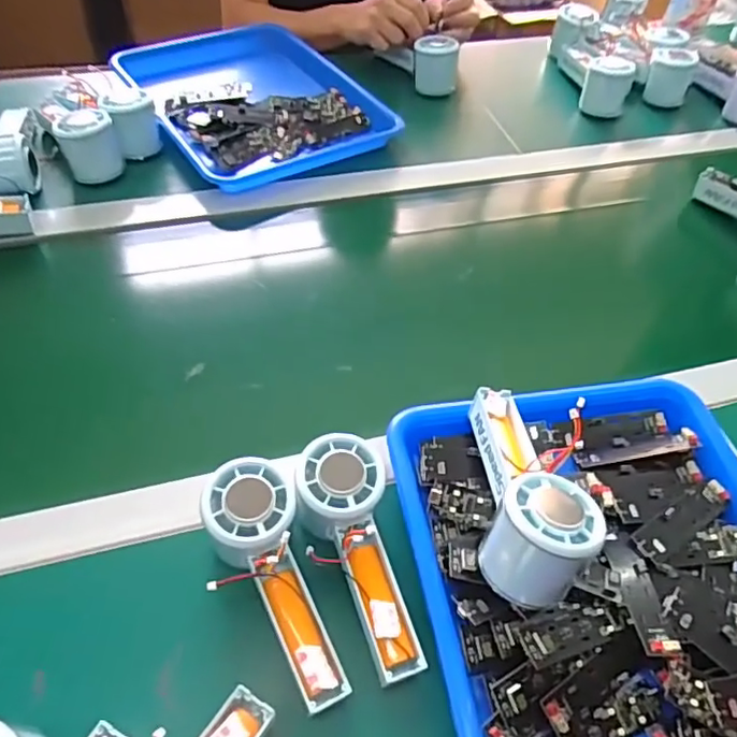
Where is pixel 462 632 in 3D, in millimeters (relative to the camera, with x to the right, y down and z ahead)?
(57, 159, 380)

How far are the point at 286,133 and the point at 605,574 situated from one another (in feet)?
1.937

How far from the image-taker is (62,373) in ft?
4.188

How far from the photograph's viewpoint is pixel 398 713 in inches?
14.84

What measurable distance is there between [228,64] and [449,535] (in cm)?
74.1

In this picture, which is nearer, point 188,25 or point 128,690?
point 128,690

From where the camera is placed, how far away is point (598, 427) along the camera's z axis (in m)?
0.492

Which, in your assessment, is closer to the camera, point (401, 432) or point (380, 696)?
point (380, 696)

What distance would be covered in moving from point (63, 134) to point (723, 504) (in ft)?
2.208

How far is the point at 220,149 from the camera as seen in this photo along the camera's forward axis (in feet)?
2.336

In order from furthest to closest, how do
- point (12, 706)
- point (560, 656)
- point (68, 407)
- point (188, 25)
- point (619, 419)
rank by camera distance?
point (188, 25)
point (68, 407)
point (619, 419)
point (12, 706)
point (560, 656)

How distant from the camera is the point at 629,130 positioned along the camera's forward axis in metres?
0.872

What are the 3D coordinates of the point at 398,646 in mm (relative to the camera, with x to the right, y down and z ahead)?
(17, 164, 372)

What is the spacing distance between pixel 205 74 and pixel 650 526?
79.3 cm

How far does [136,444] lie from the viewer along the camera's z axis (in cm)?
131.9

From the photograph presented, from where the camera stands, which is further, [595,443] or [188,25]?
[188,25]

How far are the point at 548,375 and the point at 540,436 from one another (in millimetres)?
1090

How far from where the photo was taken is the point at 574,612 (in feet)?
1.282

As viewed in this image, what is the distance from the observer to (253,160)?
71.7 centimetres

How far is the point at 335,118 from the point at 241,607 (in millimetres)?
593

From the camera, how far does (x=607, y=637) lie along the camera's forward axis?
384 mm

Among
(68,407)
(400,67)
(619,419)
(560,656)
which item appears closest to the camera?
(560,656)

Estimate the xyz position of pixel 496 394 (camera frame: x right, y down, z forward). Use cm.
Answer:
(9.3, 1.9, 45.8)
